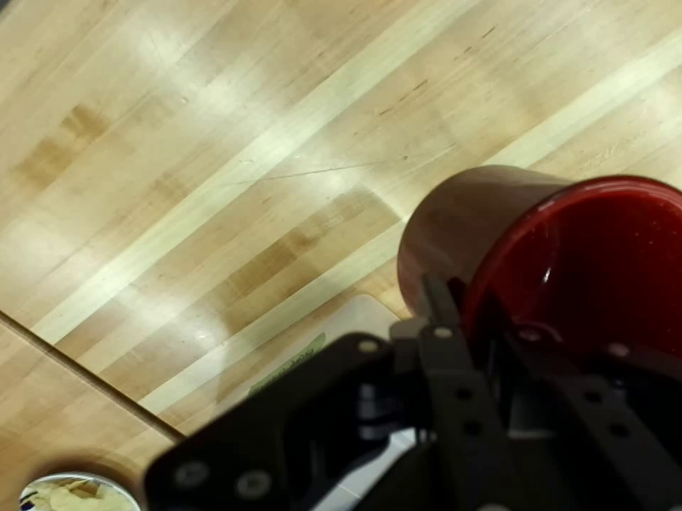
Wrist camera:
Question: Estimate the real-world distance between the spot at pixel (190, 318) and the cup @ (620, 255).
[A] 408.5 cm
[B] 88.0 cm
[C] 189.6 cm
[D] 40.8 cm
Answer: D

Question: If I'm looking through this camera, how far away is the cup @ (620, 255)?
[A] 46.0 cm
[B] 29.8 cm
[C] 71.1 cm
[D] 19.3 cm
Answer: D

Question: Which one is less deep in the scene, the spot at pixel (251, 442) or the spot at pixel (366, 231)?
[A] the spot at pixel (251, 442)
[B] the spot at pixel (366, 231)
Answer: A

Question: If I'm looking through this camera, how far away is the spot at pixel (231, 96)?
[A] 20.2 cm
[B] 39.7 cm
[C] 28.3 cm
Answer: B

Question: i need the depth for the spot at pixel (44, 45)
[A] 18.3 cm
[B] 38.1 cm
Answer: B

